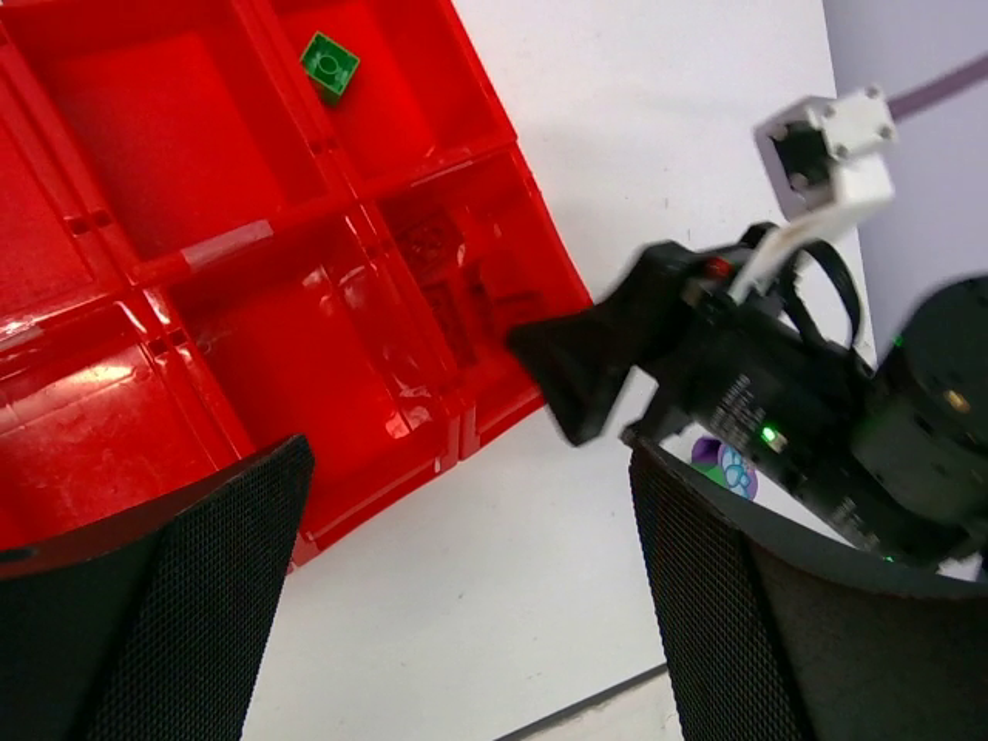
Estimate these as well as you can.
[INFO] the red tray seen at (249, 263) lateral offset from jaws: left by 5.0 inches
[INFO] the green lego side relative to gripper (left/right): left
[INFO] axial distance tip to the green lego: 12.8 inches
